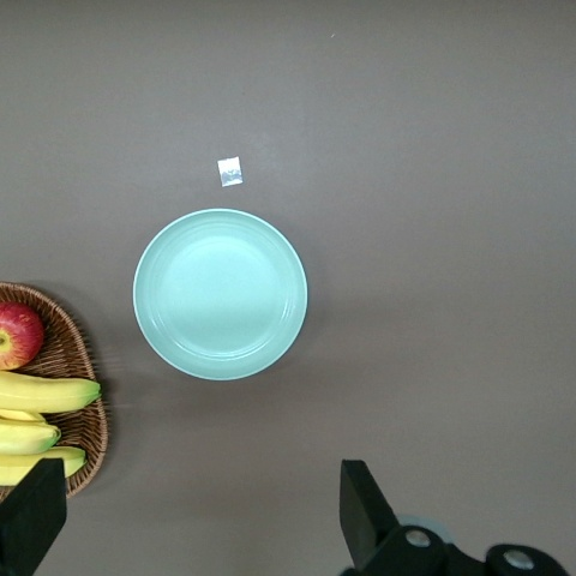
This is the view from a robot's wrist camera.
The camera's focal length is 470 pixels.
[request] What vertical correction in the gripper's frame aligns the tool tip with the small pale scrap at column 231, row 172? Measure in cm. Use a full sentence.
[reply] The TCP, moving up or down in the gripper's frame to center on the small pale scrap at column 231, row 172, needs to go 16.8 centimetres up.
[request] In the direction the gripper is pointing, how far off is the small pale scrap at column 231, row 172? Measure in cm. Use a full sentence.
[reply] For the fingertips to be even with the small pale scrap at column 231, row 172, the arm must advance 38.5 centimetres.
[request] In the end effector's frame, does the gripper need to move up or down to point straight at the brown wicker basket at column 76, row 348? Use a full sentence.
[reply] In the gripper's own frame, the vertical direction toward the brown wicker basket at column 76, row 348 is down.
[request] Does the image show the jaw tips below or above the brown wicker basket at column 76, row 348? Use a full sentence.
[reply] In the image, the jaw tips are below the brown wicker basket at column 76, row 348.
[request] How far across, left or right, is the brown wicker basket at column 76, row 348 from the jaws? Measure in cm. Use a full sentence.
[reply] Laterally, the brown wicker basket at column 76, row 348 lies away from the gripper tips by 17.6 centimetres to the left.
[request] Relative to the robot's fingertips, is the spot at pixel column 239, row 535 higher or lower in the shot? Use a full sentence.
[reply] The spot at pixel column 239, row 535 is lower in the shot.
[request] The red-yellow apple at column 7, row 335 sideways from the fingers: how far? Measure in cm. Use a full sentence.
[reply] To be in line with the red-yellow apple at column 7, row 335, the fingertips should slide 23.3 centimetres to the left.
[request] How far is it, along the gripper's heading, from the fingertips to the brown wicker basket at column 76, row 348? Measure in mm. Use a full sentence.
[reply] The remaining forward travel before the fingers are even with the brown wicker basket at column 76, row 348 is 379 millimetres.
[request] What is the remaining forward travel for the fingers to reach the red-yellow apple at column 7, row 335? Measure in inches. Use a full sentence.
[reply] Measured along the approach axis, the fingertips are short of the red-yellow apple at column 7, row 335 by 13.1 inches.
